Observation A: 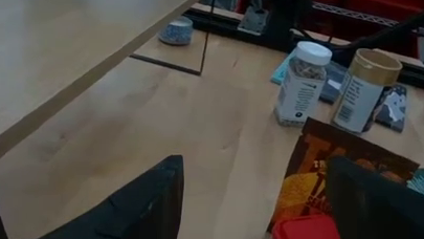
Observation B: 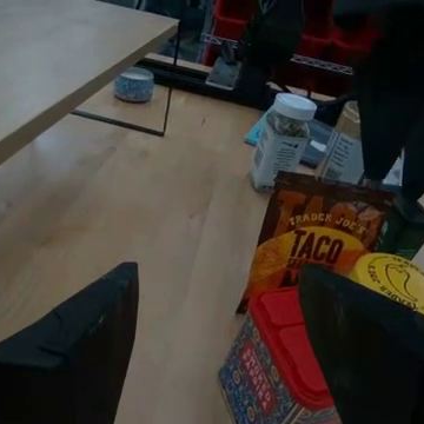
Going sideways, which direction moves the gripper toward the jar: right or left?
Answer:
right
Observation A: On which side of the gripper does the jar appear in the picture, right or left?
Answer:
right
